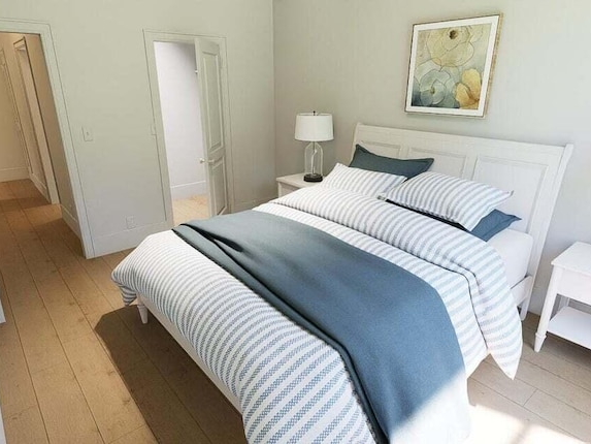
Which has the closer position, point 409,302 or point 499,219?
point 409,302

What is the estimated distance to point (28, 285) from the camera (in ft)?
9.63

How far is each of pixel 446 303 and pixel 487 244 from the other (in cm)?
55

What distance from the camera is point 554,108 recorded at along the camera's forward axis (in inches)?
88.9

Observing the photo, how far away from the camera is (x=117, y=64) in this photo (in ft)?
10.2

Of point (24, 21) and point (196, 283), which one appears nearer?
point (196, 283)

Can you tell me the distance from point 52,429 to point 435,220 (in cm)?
219

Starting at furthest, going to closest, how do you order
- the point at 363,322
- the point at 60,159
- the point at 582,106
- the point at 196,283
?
the point at 60,159 > the point at 582,106 > the point at 196,283 > the point at 363,322

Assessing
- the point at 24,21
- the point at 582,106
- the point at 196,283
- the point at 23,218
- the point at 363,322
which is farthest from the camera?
the point at 23,218

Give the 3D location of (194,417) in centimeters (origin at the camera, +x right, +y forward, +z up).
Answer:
(-49, 181, -94)

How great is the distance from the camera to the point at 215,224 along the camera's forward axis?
2.31 m

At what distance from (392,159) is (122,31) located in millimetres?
2432

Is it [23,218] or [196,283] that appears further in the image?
[23,218]

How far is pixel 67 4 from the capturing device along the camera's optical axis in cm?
281

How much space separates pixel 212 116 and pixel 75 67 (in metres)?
1.13

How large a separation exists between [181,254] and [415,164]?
176 cm

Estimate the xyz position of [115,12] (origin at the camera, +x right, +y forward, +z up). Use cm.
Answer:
(-145, 302, 168)

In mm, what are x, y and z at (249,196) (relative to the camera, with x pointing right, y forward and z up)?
(-547, 4410, 297)

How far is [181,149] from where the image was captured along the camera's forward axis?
4.99 meters

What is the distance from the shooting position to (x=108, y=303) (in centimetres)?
272

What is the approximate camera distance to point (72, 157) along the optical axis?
3092 mm

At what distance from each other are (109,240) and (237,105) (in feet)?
6.06

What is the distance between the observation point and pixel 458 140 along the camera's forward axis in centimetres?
267
